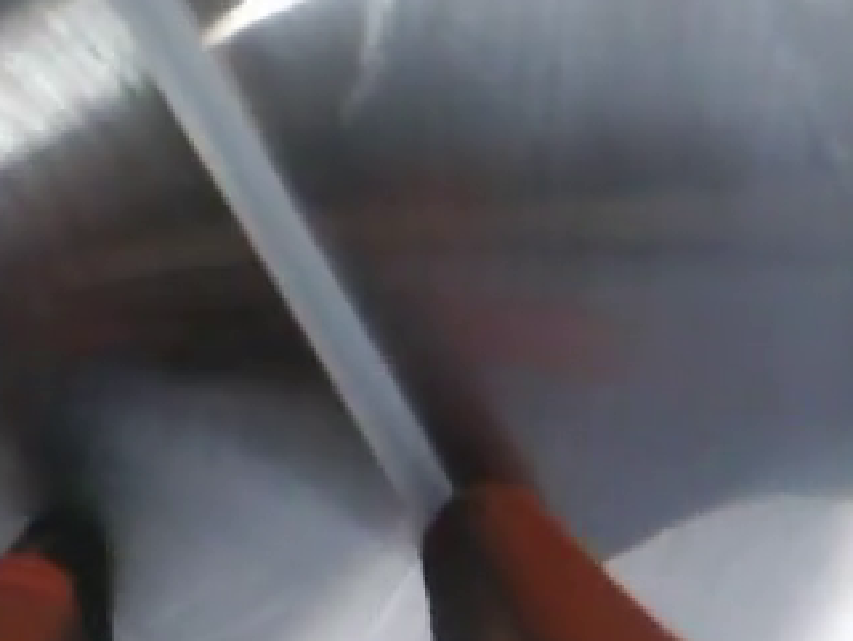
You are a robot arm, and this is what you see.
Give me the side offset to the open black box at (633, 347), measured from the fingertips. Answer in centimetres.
This image doesn't seem to have an open black box in it.
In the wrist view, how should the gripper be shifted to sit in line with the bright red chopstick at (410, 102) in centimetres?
No bright red chopstick in view, so I can't say.
